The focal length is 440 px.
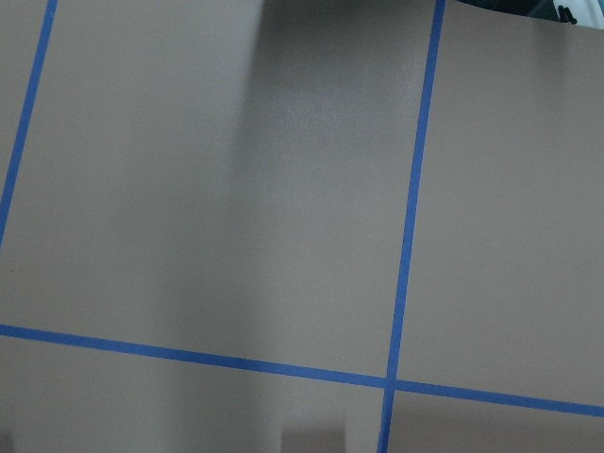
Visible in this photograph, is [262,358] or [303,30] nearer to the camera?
[262,358]

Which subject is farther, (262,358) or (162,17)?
(162,17)

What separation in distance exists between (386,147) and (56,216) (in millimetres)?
339

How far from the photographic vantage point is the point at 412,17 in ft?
1.527

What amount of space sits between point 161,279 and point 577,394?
427 millimetres

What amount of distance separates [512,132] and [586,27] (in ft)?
0.487

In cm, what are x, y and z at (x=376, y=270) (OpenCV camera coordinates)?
(7.4, 4.6, 43.7)

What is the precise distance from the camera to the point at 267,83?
0.452 metres

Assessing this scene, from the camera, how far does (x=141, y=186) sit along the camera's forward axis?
1.433 feet

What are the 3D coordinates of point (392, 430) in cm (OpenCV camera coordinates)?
(8.7, 20.0, 42.2)

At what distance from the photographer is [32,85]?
1.457 ft

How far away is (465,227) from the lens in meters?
0.444

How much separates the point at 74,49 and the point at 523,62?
1.550ft

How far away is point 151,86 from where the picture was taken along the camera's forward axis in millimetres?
448

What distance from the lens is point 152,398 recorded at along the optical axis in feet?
1.366

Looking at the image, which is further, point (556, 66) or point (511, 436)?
point (556, 66)

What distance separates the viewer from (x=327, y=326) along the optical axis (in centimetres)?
42.9

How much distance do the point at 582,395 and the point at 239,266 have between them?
0.365m

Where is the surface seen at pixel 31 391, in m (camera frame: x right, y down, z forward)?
(-0.258, 0.158, 0.413)

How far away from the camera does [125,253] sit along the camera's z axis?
0.429m

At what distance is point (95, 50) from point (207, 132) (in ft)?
0.476
